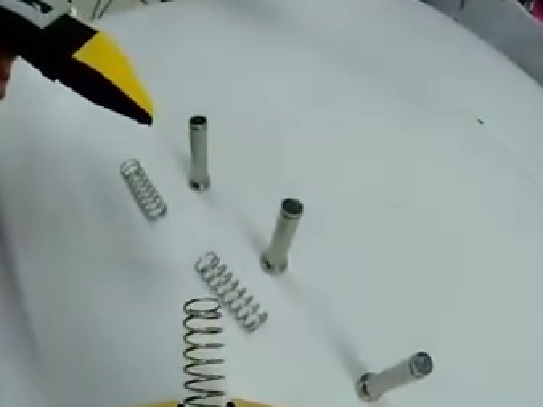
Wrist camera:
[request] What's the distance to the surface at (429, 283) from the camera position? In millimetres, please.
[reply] It's roughly 225mm from the lens.
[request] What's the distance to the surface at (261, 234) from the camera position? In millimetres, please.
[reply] It's roughly 228mm from the lens.
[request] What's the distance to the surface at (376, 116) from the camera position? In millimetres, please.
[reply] It's roughly 352mm from the lens.
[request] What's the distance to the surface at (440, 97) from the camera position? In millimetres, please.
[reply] It's roughly 427mm from the lens.
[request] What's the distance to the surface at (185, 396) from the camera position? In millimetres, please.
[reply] It's roughly 153mm from the lens.
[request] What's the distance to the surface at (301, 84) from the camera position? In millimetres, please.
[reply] It's roughly 368mm from the lens.
